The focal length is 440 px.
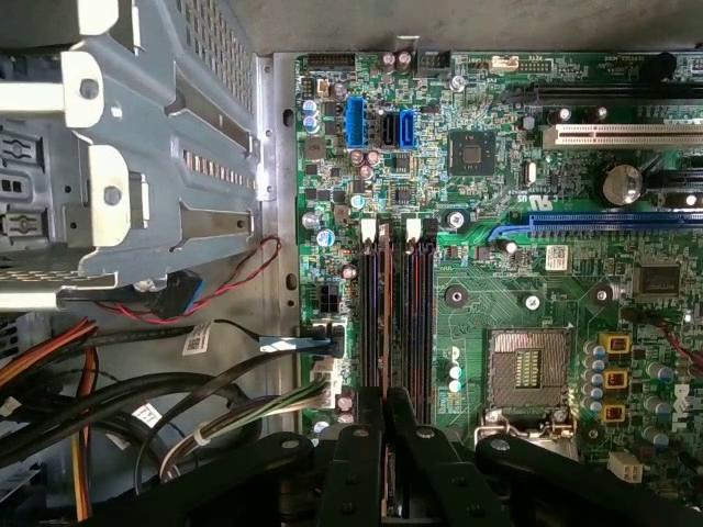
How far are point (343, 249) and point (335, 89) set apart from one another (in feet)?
0.249

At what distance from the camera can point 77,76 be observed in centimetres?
7.2

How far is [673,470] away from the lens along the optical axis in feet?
0.763

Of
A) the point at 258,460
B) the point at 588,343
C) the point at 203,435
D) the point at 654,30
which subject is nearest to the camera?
the point at 258,460

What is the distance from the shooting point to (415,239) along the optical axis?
0.201 meters

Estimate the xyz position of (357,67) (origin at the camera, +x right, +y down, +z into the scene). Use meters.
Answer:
(0.003, -0.097, 0.209)

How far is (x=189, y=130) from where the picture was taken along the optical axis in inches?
4.84

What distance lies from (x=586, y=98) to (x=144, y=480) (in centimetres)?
28.3

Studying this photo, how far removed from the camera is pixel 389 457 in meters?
0.133

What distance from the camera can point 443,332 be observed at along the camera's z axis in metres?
0.224

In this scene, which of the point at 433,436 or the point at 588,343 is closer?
the point at 433,436

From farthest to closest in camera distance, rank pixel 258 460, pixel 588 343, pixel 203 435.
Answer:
pixel 588 343
pixel 203 435
pixel 258 460

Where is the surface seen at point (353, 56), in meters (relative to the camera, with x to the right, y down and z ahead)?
(0.000, -0.101, 0.205)

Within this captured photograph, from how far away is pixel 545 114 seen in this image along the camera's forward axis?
212 millimetres

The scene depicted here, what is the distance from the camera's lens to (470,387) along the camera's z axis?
228 millimetres

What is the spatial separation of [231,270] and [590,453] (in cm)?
21.6

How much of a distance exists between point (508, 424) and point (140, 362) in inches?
7.87

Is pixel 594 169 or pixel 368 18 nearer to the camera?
pixel 368 18

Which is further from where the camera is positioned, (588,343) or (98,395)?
(588,343)

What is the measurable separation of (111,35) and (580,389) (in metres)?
0.247

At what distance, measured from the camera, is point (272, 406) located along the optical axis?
178mm

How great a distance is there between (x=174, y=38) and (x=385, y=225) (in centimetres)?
12.2

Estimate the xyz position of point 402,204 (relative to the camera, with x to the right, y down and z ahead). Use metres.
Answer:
(0.025, -0.032, 0.217)
